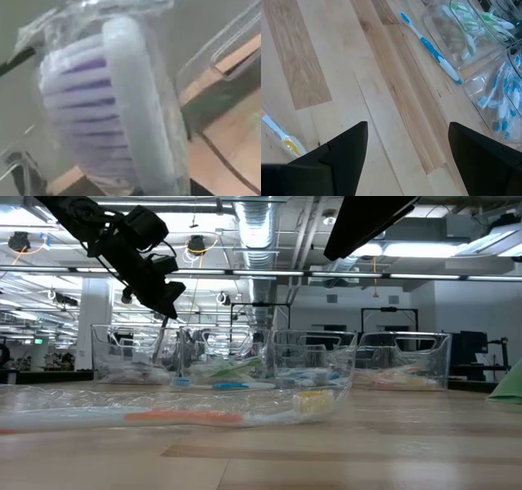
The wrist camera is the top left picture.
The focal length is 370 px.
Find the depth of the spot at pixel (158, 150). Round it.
3 inches
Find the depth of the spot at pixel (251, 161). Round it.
11 inches
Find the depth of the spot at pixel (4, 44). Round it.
81 inches
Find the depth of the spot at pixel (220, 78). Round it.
12 inches
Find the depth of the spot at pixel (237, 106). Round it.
12 inches
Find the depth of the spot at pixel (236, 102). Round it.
12 inches
